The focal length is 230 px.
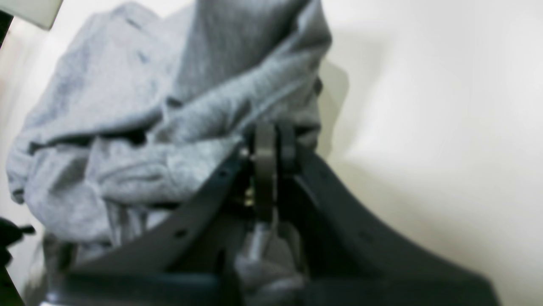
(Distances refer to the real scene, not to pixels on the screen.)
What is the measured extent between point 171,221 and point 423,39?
5.72 inches

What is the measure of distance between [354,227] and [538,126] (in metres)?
0.098

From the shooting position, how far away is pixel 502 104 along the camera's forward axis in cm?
10.0

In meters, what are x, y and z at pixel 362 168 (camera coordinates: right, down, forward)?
(0.047, 0.008, 0.122)

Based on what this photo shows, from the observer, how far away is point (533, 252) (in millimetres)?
87

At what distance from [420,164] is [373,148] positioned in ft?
0.072

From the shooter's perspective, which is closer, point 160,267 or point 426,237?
point 160,267

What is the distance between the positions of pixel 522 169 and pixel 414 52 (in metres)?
0.072

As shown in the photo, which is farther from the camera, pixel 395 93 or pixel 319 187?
pixel 395 93

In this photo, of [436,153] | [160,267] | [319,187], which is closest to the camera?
[160,267]

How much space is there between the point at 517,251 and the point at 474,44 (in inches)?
3.65

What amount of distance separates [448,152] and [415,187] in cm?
2.1

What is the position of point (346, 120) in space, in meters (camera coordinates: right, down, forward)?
(0.042, -0.019, 0.131)

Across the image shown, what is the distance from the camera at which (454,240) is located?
99mm

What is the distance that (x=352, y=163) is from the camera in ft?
0.410

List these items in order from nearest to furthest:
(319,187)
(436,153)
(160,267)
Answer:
1. (160,267)
2. (319,187)
3. (436,153)

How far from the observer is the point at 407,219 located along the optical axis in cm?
10.9

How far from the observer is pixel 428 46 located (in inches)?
4.72

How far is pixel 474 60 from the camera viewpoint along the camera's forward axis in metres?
0.109

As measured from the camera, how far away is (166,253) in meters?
0.052

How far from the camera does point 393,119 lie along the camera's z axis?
0.393 ft

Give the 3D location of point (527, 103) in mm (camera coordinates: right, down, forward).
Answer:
(108, -21, 96)
